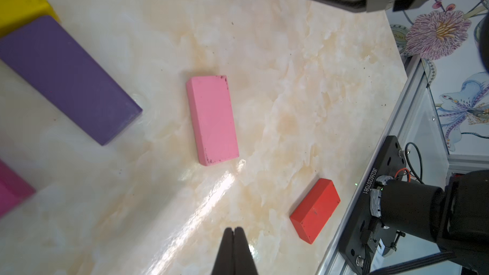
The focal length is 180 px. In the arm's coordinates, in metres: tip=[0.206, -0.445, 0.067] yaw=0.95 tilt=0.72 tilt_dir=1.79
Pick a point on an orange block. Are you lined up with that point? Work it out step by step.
Orange block: pixel (311, 215)
Spot straight below the gripper: (201, 208)
Offset right in the picture ≈ 0.109 m
Offset up in the picture ≈ -0.020 m
Picture right, in the arm's axes = (cos(yaw), sin(yaw)) = (cos(0.95), sin(0.95)) = (0.582, 0.813)
Picture up, in the arm's axes = (-sin(yaw), cos(yaw)) = (-0.813, 0.582)
Move = offset right · picture right + offset up · picture up = 0.109 · (0.582, 0.813) + (-0.020) · (-0.813, 0.582) = (0.080, 0.077) m
New position = tip + move = (0.206, -0.445) + (0.080, 0.077) = (0.286, -0.368) m
Distance to move = √(0.080² + 0.077²) = 0.111 m
Lined up (within 0.02 m)? 0.111 ≥ 0.02, so no
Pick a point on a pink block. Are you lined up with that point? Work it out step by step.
Pink block: pixel (207, 89)
Spot straight below the gripper: (201, 208)
Offset right in the picture ≈ 0.000 m
Offset up in the picture ≈ 0.085 m
Picture right, in the arm's axes = (cos(yaw), sin(yaw)) = (cos(0.95), sin(0.95)) = (0.582, 0.813)
Picture up, in the arm's axes = (-sin(yaw), cos(yaw)) = (-0.813, 0.582)
Move = offset right · picture right + offset up · picture up = 0.000 · (0.582, 0.813) + 0.085 · (-0.813, 0.582) = (-0.069, 0.049) m
New position = tip + move = (0.206, -0.445) + (-0.069, 0.049) = (0.137, -0.396) m
Distance to move = √((-0.069)² + 0.049²) = 0.085 m
Lined up (within 0.02 m)? 0.085 ≥ 0.02, so no
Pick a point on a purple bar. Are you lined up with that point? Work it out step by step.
Purple bar: pixel (39, 50)
Spot straight below the gripper: (201, 208)
Offset right in the picture ≈ -0.088 m
Offset up in the picture ≈ 0.090 m
Picture right, in the arm's axes = (cos(yaw), sin(yaw)) = (cos(0.95), sin(0.95)) = (0.582, 0.813)
Picture up, in the arm's axes = (-sin(yaw), cos(yaw)) = (-0.813, 0.582)
Move = offset right · picture right + offset up · picture up = -0.088 · (0.582, 0.813) + 0.090 · (-0.813, 0.582) = (-0.124, -0.019) m
New position = tip + move = (0.206, -0.445) + (-0.124, -0.019) = (0.082, -0.464) m
Distance to move = √((-0.124)² + (-0.019)²) = 0.125 m
Lined up (within 0.02 m)? 0.125 ≥ 0.02, so no
